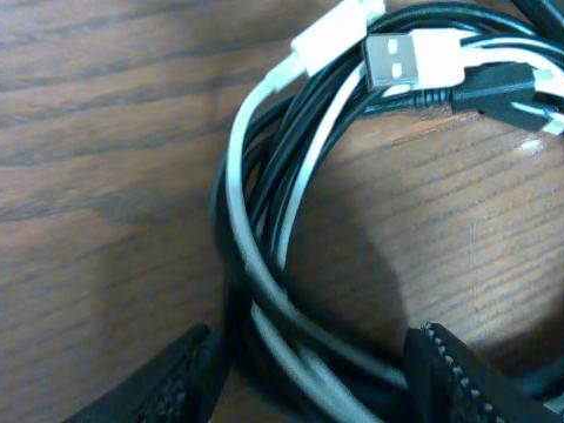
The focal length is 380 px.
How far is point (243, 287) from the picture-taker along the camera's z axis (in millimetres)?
93

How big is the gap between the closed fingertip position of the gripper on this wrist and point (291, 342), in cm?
0.8

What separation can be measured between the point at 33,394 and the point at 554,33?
0.547 feet

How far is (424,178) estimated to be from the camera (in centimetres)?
11.2

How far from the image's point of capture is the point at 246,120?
8.8 centimetres

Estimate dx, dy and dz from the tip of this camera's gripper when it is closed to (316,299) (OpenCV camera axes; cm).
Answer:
(0.1, -1.0, 1.0)

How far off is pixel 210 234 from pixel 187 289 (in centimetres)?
1.6

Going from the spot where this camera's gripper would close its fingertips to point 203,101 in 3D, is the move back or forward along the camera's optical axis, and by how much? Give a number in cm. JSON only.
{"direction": "forward", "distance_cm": 2.0}

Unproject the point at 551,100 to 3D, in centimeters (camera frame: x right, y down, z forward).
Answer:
(7.7, -3.2, 10.2)

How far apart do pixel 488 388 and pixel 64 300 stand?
0.102 meters

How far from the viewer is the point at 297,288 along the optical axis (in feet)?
0.329

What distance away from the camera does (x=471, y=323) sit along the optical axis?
105 millimetres

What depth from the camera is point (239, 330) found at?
0.324 ft

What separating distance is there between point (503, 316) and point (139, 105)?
0.401ft

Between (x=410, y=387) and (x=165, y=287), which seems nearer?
(x=410, y=387)

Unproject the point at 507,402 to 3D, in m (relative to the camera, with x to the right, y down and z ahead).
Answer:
(0.036, 0.030, 0.057)

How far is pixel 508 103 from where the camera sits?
4.01 inches

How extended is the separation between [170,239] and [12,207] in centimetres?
4.3

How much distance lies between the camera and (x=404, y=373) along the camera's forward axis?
0.292 ft

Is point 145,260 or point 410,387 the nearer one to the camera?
point 410,387

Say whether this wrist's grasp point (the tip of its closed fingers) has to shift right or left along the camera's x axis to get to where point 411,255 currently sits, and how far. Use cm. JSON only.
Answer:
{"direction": "right", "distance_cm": 2.9}

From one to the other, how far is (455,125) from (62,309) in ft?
0.404

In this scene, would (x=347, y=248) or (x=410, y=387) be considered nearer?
(x=410, y=387)

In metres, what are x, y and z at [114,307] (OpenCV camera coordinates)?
(-0.044, 0.025, 0.105)

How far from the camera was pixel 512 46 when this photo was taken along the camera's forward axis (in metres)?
0.096
